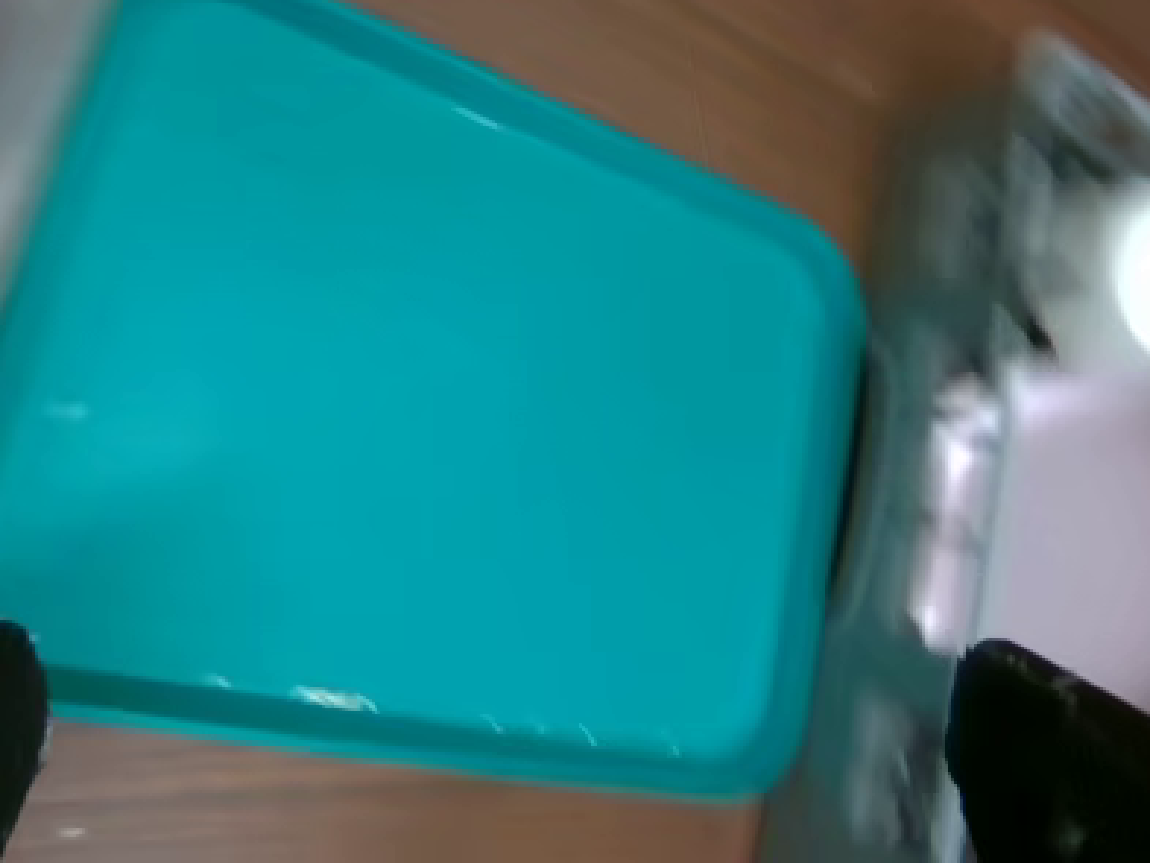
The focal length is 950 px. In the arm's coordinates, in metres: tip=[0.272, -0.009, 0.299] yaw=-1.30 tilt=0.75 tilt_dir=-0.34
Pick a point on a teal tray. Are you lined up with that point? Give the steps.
Teal tray: pixel (390, 498)
Spot straight below the gripper: (117, 516)
Error right in the image ≈ 0.112 m
Error up in the image ≈ 0.006 m
Image right, in the arm's axes = (cos(yaw), sin(yaw)) = (cos(-1.30), sin(-1.30)) = (0.267, -0.964)
Image up, in the arm's axes = (-sin(yaw), cos(yaw)) = (0.964, 0.267)
Move = error right * image right + error up * image up = 0.112 * (0.267, -0.964) + 0.006 * (0.964, 0.267) = (0.036, -0.106) m
Goal = tip + move = (0.272, -0.009) + (0.036, -0.106) = (0.308, -0.115) m
Length of the move = sqrt(0.036^2 + (-0.106)^2) = 0.112 m
Lined up (within 0.02 m)? 0.112 >= 0.02, so no
